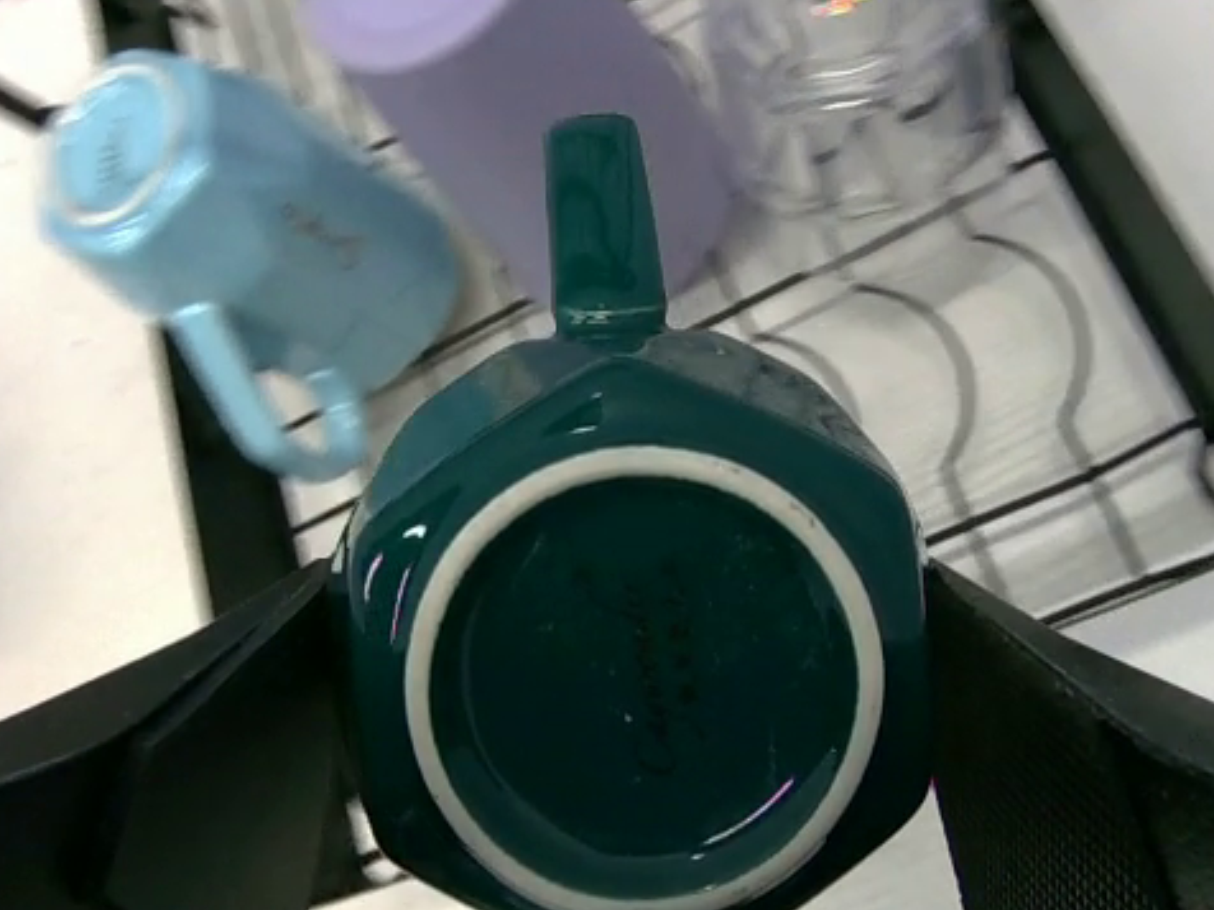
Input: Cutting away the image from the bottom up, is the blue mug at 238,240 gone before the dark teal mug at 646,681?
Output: no
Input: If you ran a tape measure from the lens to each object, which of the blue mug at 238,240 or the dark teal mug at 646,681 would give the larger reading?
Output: the blue mug
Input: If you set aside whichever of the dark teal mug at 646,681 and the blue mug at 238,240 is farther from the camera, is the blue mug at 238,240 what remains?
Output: no
